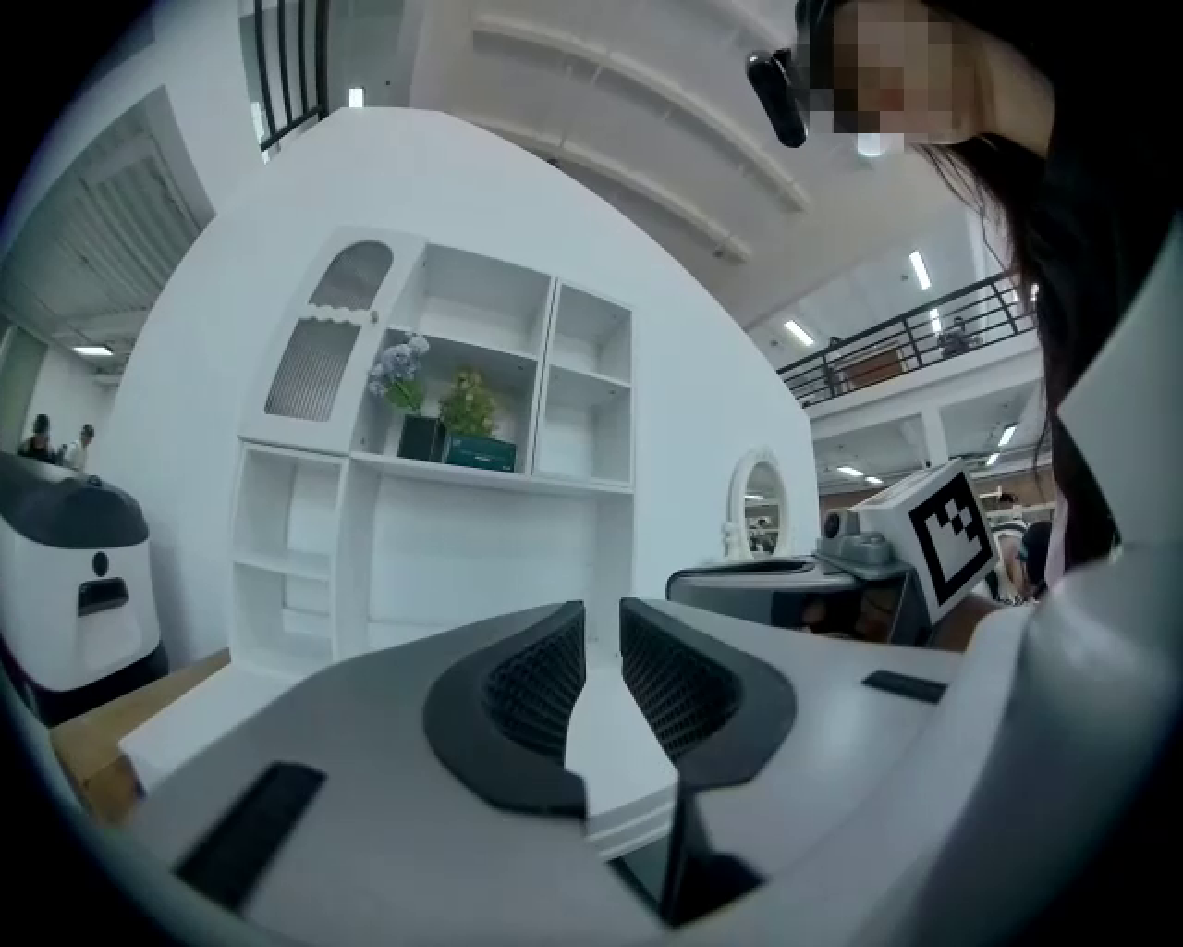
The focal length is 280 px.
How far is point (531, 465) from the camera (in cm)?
65.3
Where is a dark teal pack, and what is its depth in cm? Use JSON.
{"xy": [477, 455], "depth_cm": 61.3}
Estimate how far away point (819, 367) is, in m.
3.526
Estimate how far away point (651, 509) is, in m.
1.071
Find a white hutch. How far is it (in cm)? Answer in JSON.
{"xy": [463, 553], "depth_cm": 75.5}
